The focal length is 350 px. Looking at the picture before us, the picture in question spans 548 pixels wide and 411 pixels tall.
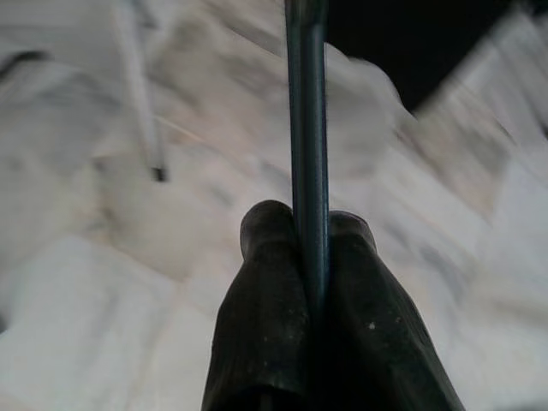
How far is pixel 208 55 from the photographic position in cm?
90.5

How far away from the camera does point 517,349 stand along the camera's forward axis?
2.529 ft

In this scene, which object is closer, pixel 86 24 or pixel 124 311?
pixel 124 311

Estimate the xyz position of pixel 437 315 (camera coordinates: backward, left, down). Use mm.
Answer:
(-761, -359, 242)

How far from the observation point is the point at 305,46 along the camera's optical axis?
66 mm

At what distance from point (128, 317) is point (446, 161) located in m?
0.832

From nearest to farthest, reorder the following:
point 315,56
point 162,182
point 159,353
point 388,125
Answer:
point 315,56
point 159,353
point 162,182
point 388,125

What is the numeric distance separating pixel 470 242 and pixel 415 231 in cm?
14.2

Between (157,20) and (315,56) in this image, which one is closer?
(315,56)

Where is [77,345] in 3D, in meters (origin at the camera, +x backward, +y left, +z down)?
(-0.627, 0.358, 0.253)

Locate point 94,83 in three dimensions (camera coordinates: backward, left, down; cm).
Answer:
(-83.2, 43.5, -29.5)

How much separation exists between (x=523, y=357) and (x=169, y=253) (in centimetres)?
81.3

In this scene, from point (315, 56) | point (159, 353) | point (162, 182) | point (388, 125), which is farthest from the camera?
point (388, 125)

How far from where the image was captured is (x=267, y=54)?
0.940m

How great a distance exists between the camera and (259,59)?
0.929 meters

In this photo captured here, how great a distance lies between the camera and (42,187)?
76.3 cm

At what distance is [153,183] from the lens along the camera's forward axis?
0.779m

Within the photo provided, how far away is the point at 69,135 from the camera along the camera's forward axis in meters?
0.792

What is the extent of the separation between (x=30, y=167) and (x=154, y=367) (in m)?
0.520

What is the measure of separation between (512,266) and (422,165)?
320 millimetres

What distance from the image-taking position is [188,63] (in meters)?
0.886

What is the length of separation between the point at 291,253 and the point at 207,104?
844 millimetres
